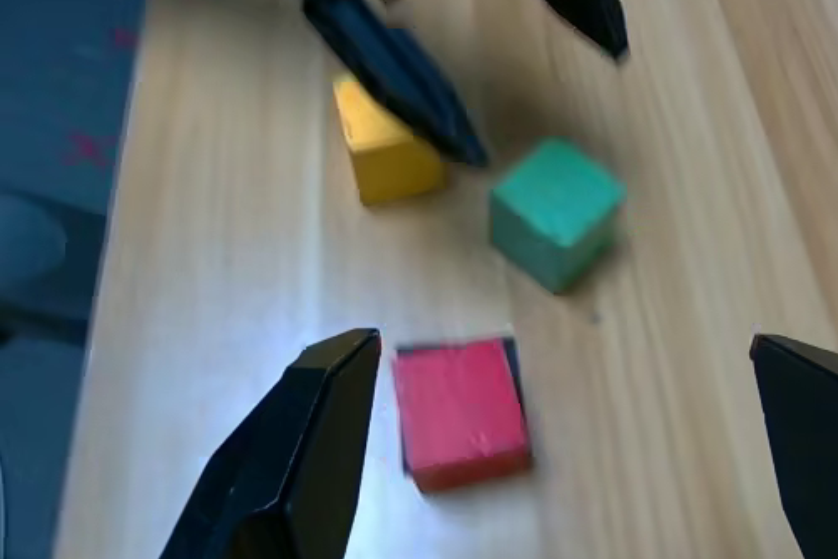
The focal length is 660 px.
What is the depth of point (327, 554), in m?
0.095
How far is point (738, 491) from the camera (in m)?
0.250
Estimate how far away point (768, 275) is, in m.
0.292
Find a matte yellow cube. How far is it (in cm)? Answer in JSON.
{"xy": [395, 164], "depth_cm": 28.7}
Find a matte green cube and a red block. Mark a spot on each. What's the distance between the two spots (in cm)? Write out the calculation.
Matte green cube: at (556, 206), depth ≈ 26.7 cm
Red block: at (459, 402), depth ≈ 22.7 cm
Difference across the image ≈ 8.3 cm
Depth difference = 26.7 - 22.7 = 4.0 cm
Total distance = √(difference across the image² + depth difference²) = √(8.3² + 4.0²) = 9.2 cm
